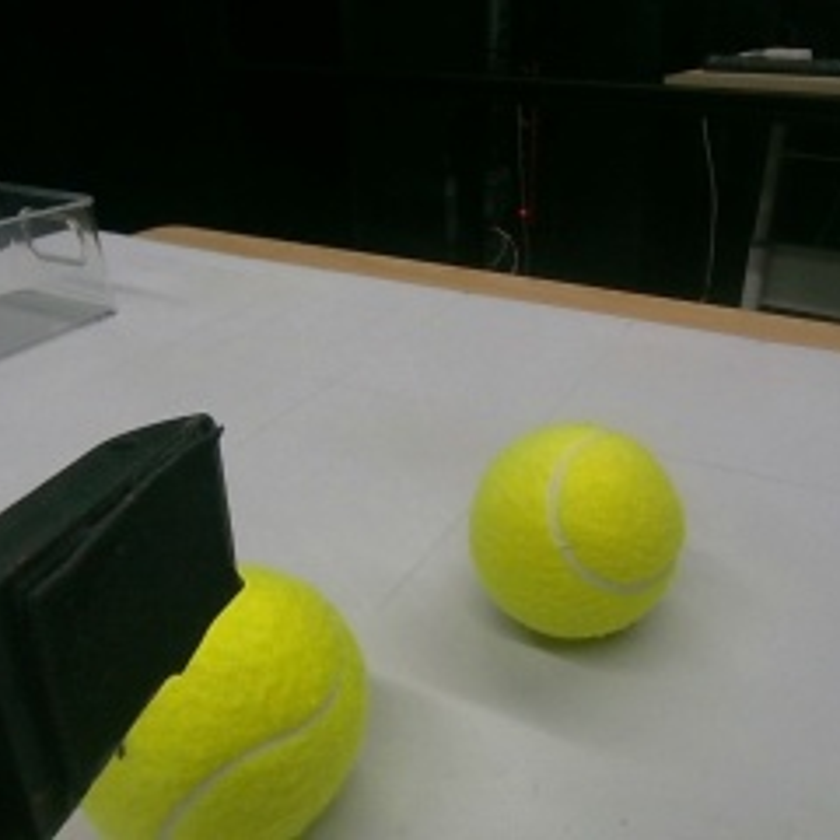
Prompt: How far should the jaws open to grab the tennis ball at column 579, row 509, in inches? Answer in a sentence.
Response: The tennis ball at column 579, row 509 is roughly 2.4 inches across.

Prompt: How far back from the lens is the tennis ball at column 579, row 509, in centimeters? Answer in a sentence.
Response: Measured from the camera, the tennis ball at column 579, row 509 is 20.8 centimeters away.

